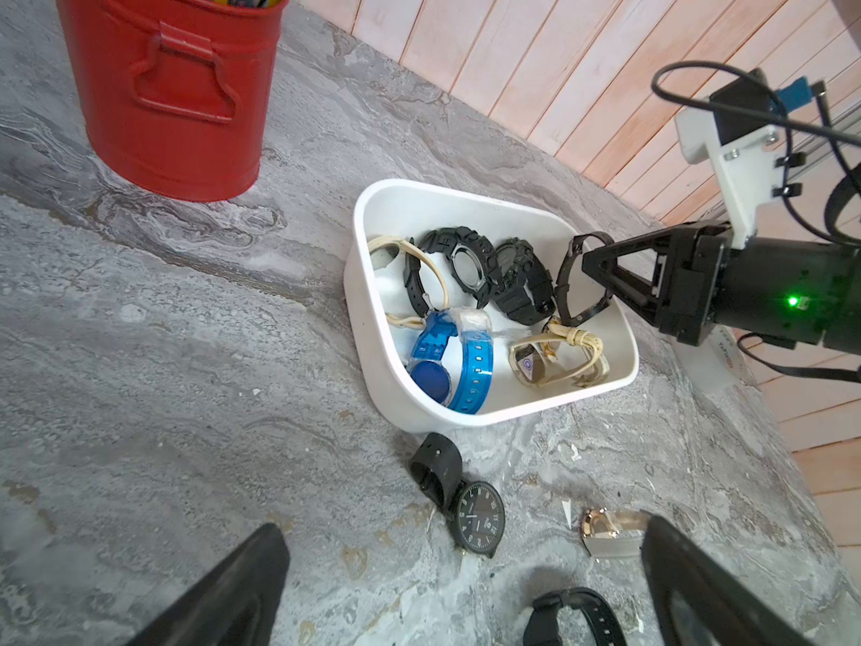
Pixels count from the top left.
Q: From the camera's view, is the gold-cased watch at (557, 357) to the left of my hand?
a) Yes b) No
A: b
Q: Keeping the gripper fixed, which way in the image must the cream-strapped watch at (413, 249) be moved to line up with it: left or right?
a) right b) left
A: a
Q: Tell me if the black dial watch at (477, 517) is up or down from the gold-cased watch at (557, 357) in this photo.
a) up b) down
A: b
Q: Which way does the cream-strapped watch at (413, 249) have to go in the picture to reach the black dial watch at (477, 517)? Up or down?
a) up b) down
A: b
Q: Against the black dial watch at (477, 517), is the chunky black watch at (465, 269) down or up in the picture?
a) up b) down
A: a
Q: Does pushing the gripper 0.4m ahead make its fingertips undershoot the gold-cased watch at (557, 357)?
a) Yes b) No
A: b
